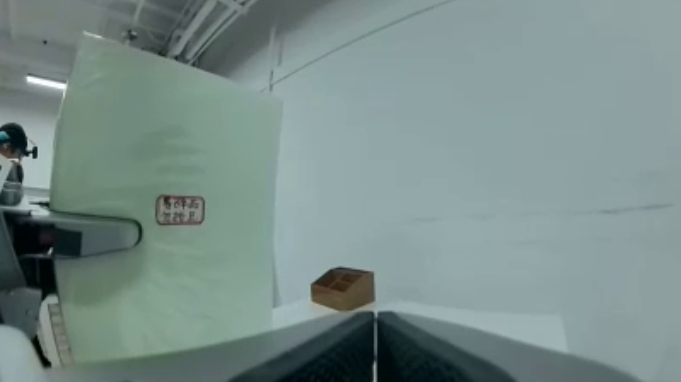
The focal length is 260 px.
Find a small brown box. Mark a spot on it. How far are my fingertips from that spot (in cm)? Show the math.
Where the fingertips would meet: at (354, 307), depth ≈ 10.7 cm
Small brown box: at (342, 290), depth ≈ 94.2 cm
Ahead = object depth − fingertip depth = 94.2 − 10.7 = 83.5 cm
Right of the fingertips ≈ -10.0 cm
Down from the fingertips ≈ 34.8 cm
Distance = √(ahead² + right² + down²) = √(83.5² + (-10.0)² + 34.8²) = 91.0 cm
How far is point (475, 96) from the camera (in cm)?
104.8
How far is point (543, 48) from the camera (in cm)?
88.3
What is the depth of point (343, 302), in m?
0.858
